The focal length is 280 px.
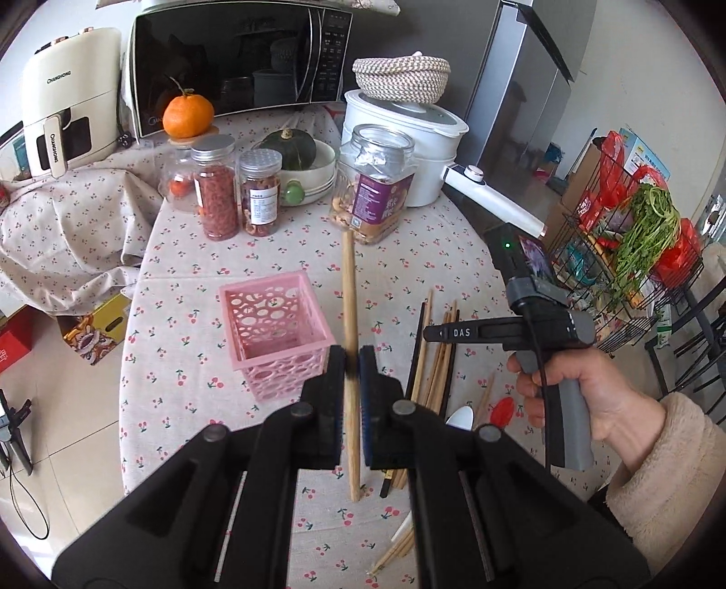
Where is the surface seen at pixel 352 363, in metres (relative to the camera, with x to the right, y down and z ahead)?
(0.001, 0.037, 0.126)

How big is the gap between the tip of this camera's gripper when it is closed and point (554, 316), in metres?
0.143

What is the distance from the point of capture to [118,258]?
0.454m

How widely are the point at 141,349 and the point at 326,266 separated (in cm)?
26.5

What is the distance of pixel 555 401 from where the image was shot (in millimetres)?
159

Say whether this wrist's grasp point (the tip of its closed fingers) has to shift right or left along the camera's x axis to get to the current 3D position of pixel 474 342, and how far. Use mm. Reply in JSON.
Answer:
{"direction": "right", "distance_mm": 97}

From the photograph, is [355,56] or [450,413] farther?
[355,56]

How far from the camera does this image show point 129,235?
1.389 feet

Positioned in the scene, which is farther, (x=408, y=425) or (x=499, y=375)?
(x=499, y=375)

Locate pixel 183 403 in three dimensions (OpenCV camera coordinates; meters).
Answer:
(-0.169, 0.121, 0.226)

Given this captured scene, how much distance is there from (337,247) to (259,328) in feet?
0.622

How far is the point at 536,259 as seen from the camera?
19.8 centimetres

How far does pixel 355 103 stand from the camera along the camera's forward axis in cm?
38.4

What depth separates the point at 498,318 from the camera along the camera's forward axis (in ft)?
0.607

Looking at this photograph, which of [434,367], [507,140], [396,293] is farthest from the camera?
[507,140]

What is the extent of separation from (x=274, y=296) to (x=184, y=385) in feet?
0.464

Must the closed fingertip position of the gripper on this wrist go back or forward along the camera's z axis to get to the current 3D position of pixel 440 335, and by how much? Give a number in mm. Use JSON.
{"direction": "forward", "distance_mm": 98}

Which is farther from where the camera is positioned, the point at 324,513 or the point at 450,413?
the point at 450,413

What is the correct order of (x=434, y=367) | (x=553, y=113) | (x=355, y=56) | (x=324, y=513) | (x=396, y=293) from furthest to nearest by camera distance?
(x=553, y=113), (x=355, y=56), (x=396, y=293), (x=434, y=367), (x=324, y=513)

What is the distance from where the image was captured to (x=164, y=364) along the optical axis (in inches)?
9.72

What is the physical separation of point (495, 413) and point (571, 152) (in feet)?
8.843

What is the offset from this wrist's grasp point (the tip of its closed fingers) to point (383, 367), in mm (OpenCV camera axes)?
(36, 58, 168)

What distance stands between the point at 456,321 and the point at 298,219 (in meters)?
0.286

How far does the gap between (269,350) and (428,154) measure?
374 mm

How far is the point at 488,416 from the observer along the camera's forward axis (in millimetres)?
268

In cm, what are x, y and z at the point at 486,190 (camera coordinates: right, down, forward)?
(23.0, -15.9, 41.6)

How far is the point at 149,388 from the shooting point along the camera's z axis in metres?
0.224
